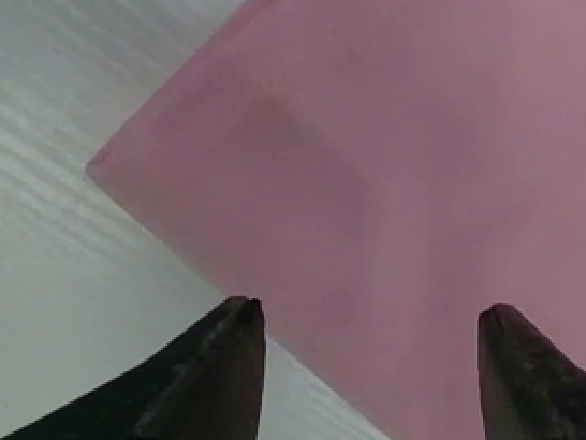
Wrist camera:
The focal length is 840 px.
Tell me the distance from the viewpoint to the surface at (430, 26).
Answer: That's 189 millimeters.
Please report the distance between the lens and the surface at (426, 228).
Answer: Its depth is about 201 millimeters.
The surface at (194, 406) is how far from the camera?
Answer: Close to 105 millimeters.
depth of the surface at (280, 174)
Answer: Its depth is about 198 millimeters.
